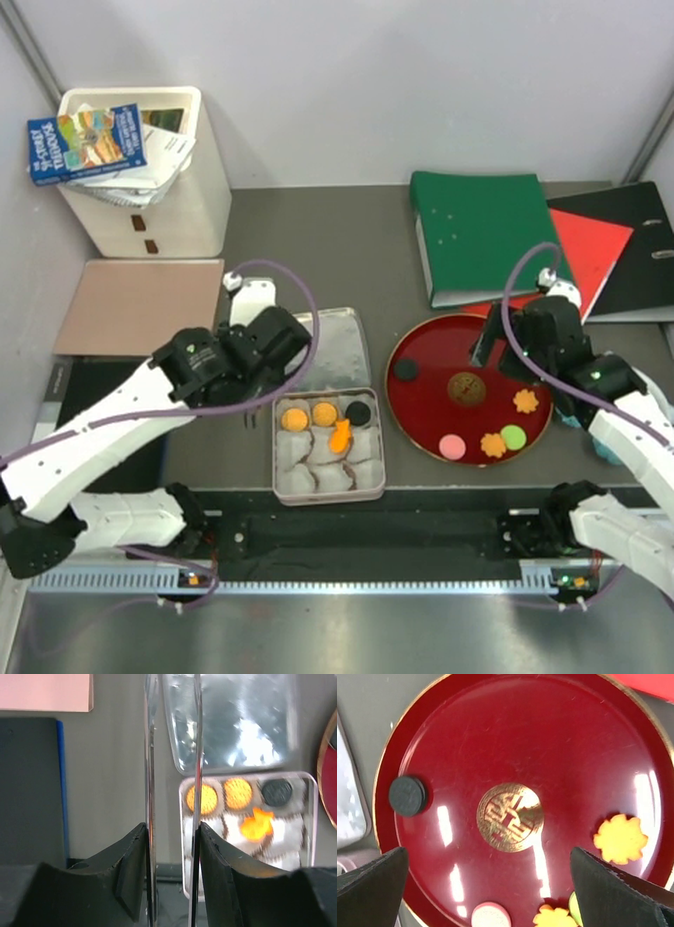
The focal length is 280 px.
Is point (666, 697) further away from the camera than the black cookie at (407, 795)? No
What depth does the camera see point (646, 792) at? Roughly is fine. 247 mm
Which one is closer to the lens, point (625, 852) or point (456, 881), in this image? Point (625, 852)
need distance point (604, 682) to the black cookie at (407, 795)
Roughly is fine. 219 mm
What's the depth to point (440, 780)? Roughly is fine. 302 mm
Point (344, 757) is further than point (604, 682) by how much? Roughly is fine. 105 mm
